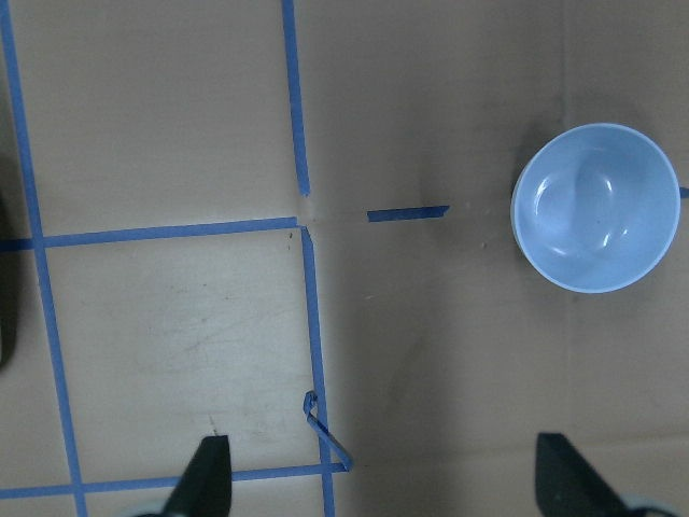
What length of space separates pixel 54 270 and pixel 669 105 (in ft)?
1.878

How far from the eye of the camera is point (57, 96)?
1.412 ft

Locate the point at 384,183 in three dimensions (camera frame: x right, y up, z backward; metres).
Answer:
(0.032, 0.066, -0.446)

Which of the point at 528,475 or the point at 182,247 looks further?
the point at 528,475

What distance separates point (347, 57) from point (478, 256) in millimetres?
212

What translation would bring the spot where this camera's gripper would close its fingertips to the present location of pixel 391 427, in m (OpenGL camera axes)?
(0.029, -0.104, -0.318)

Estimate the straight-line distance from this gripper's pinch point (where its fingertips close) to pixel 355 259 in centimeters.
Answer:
30.0

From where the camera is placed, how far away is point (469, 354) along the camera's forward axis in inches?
18.48

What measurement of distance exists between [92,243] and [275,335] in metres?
0.184

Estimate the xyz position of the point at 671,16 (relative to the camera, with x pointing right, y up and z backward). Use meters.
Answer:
(0.281, 0.210, -0.431)

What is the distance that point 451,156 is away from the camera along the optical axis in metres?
0.444

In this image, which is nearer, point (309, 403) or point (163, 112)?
point (163, 112)

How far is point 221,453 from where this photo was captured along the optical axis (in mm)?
133

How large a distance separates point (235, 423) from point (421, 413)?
178 mm

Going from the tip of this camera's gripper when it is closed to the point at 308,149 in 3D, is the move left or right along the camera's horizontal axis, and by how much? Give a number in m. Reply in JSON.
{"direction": "left", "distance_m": 0.048}

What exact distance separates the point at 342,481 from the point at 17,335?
1.099 ft

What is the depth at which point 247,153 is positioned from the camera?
1.445 feet

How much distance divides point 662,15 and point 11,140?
0.580m

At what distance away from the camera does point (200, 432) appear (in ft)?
1.559

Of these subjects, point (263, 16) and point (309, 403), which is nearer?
point (263, 16)

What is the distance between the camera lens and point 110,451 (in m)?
0.477

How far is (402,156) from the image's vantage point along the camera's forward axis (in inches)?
17.46

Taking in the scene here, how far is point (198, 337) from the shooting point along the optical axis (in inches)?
18.19

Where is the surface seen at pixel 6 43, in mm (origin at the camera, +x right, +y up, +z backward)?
(-294, 184, -424)

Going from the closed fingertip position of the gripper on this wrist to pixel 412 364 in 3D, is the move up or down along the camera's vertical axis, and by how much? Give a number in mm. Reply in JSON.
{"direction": "down", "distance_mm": 42}
